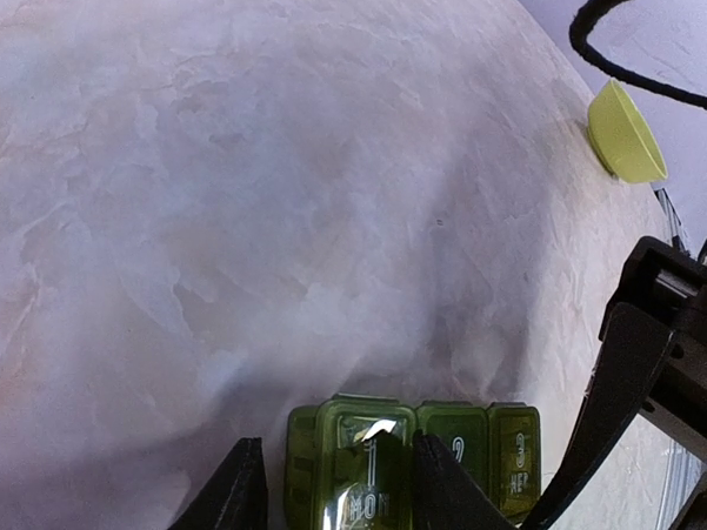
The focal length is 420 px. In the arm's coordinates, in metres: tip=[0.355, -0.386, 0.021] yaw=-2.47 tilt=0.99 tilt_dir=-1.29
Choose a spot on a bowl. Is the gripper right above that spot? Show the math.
Bowl: at (621, 139)
Where the gripper would land: (337, 454)
Offset right in the picture ≈ 0.293 m
Offset up in the picture ≈ 0.217 m
Picture right, in the arm's axes = (cos(yaw), sin(yaw)) = (cos(-2.47), sin(-2.47)) = (-0.783, -0.622)
Picture up, in the arm's axes = (-sin(yaw), cos(yaw)) = (0.622, -0.783)
Move = offset right * picture right + offset up * picture up = 0.293 * (-0.783, -0.622) + 0.217 * (0.622, -0.783) = (-0.094, -0.352) m
Goal = tip + move = (0.355, -0.386) + (-0.094, -0.352) = (0.261, -0.738) m
Length of the move = sqrt((-0.094)^2 + (-0.352)^2) = 0.364 m
Lined up (within 0.02 m)? 0.364 >= 0.02, so no
